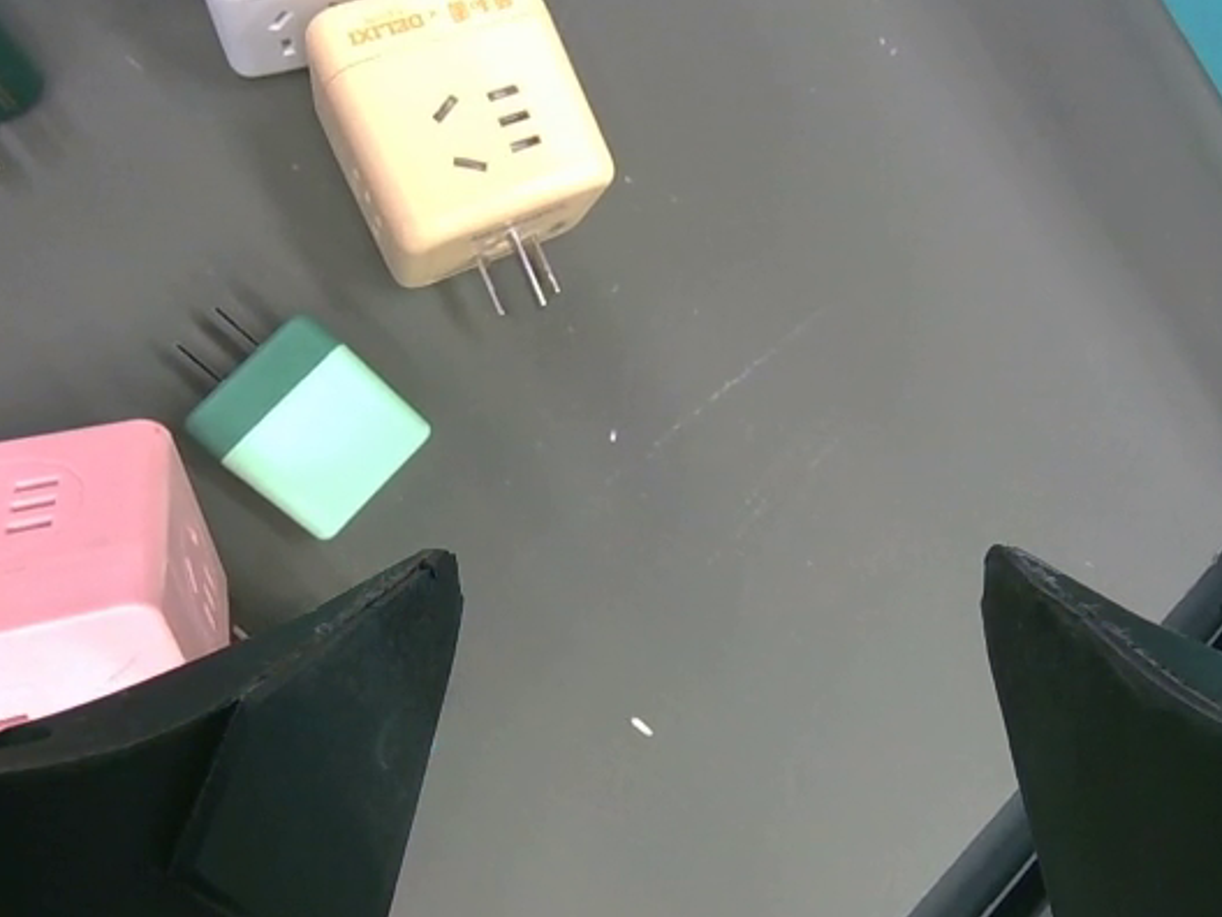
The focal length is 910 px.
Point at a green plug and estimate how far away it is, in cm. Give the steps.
Position in the image: (306, 424)
Endpoints: (241, 365), (377, 491)
Apparent size = sqrt((377 - 241)**2 + (491 - 365)**2) = 185 px
Real size ~ 4.4 cm
Distance = focal length * real size / apparent size = 910 * 4.4 / 185 = 21.6 cm
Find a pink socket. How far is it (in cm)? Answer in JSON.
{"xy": [89, 563], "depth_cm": 16.9}
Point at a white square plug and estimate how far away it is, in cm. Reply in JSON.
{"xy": [454, 112], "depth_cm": 21.0}
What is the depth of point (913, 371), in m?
0.317
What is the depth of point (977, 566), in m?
0.325
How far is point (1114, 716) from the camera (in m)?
0.098
